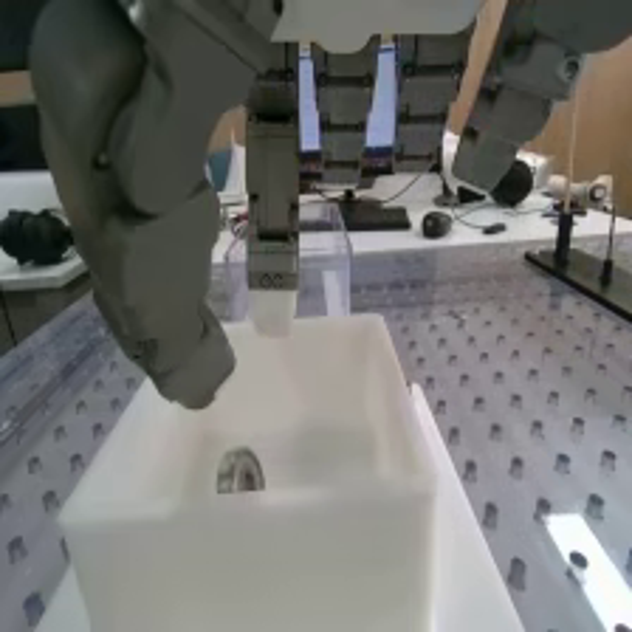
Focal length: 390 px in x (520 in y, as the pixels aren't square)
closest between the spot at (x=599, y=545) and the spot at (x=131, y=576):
The spot at (x=131, y=576)
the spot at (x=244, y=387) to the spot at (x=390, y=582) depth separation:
10 centimeters
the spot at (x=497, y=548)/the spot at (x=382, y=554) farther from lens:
The spot at (x=497, y=548)
